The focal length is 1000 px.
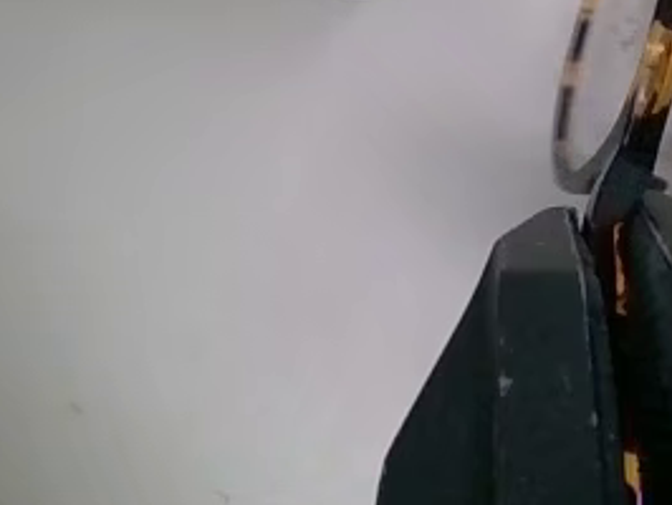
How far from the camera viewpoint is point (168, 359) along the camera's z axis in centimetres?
15.5

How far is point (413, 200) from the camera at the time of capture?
145 millimetres

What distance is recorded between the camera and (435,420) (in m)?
0.069

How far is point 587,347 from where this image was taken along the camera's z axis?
6.8 centimetres

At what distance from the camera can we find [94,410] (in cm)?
15.8

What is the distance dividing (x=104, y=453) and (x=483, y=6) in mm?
86

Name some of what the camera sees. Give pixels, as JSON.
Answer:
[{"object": "glasses", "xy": [660, 69]}]

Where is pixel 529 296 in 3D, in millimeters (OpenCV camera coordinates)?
(14, 3, 73)

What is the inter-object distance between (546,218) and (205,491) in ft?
0.257

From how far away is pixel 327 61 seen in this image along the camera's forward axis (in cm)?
15.7

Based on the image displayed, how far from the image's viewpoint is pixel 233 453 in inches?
5.79

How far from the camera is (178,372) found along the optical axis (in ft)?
0.505

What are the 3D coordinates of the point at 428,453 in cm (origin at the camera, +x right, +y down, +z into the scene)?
(0.6, 1.3, 6.7)

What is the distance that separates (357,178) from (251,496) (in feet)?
0.154
